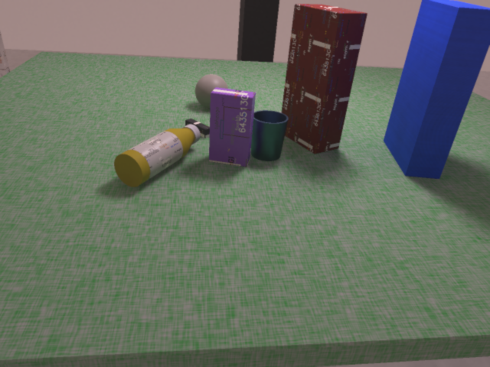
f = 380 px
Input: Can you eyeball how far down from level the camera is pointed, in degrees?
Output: 30
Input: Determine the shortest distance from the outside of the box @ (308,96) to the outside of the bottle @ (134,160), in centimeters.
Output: 16.1
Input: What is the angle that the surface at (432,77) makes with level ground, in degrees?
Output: 89
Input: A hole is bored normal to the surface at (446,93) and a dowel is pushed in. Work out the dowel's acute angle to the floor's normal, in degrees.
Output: 90
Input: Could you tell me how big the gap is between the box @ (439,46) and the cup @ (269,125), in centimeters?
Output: 18.4
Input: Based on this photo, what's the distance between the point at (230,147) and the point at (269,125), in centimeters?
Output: 6.5
